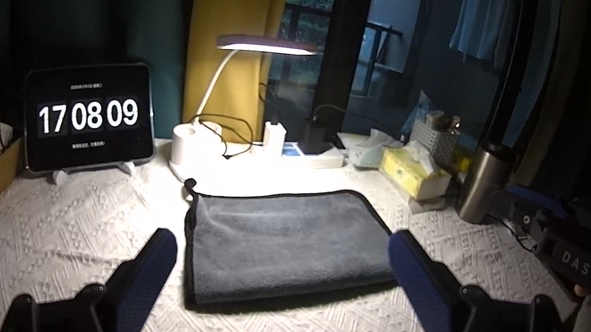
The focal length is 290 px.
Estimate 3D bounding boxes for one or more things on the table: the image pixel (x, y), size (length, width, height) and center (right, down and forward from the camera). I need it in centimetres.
- gray towel: [238, 249], [29.6, 18.9, 2.7], [0.2, 9.8, 38.3] cm

